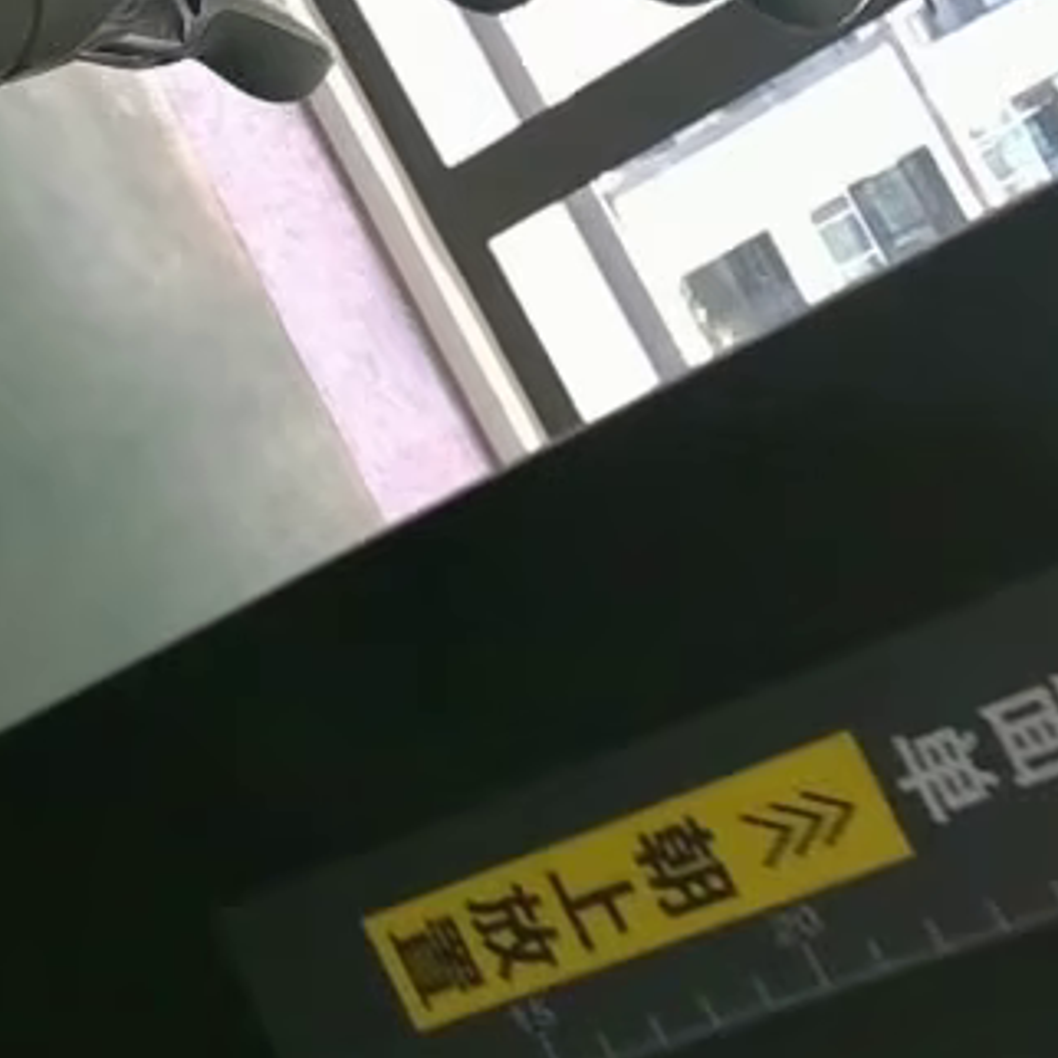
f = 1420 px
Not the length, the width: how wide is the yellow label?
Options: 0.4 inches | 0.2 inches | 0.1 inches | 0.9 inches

0.9 inches

